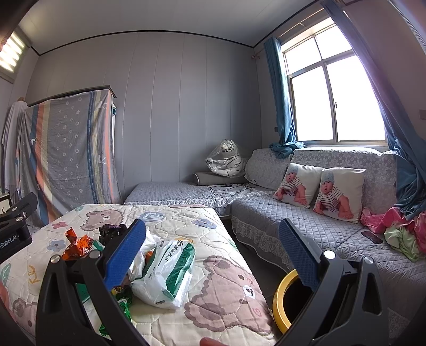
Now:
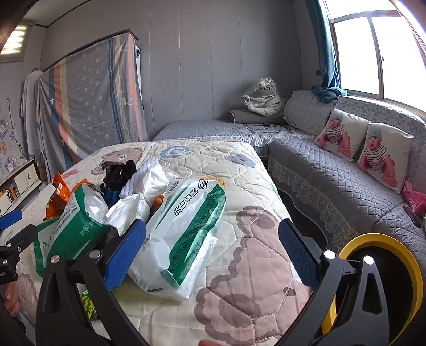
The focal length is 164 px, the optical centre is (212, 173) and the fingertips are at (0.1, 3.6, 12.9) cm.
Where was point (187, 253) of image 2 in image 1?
[175, 282]
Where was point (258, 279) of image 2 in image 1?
[221, 296]
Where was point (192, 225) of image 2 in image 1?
[176, 267]
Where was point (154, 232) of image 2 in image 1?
[156, 269]
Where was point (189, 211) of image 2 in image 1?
[173, 259]
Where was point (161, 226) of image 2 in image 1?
[159, 267]
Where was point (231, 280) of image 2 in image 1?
[204, 297]
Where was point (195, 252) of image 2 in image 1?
[180, 281]
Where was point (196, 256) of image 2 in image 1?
[181, 284]
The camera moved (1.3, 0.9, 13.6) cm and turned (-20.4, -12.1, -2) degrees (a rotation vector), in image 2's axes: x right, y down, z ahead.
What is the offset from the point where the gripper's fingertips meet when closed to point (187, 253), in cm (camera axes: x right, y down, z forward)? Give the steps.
Same point in image 1: (175, 282)
Lens distortion: too large to triangulate
Estimated depth ≈ 15.2 cm
Right of the camera ≈ -2.6 cm
Down from the camera ≈ 8.3 cm
Offset = (right, down, depth) - fingertips = (-2.6, 8.3, 15.2) - (0.1, 3.6, 12.9) = (-2.7, 4.7, 2.3) cm
Between the fingers? no
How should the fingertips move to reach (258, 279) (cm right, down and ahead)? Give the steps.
Same point in image 1: (221, 296)
Lens distortion: too large to triangulate
Estimated depth ≈ 14.6 cm
Right of the camera ≈ 5.0 cm
Down from the camera ≈ 11.6 cm
Offset = (right, down, depth) - fingertips = (5.0, 11.6, 14.6) - (0.1, 3.6, 12.9) = (4.9, 8.0, 1.7) cm
Between the fingers? no
